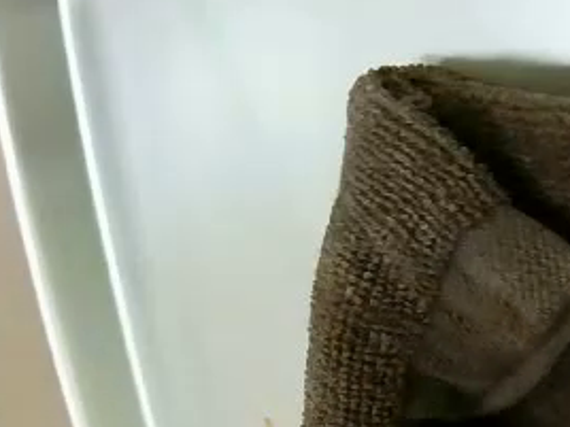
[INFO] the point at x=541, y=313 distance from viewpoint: 10.3 centimetres
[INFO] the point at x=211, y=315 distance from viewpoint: 23.7 centimetres
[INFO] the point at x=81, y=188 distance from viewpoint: 27.4 centimetres
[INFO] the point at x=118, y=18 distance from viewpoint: 23.3 centimetres
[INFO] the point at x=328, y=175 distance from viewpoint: 17.6 centimetres
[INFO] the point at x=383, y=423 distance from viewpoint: 11.7 centimetres
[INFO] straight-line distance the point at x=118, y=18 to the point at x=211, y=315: 9.7 centimetres
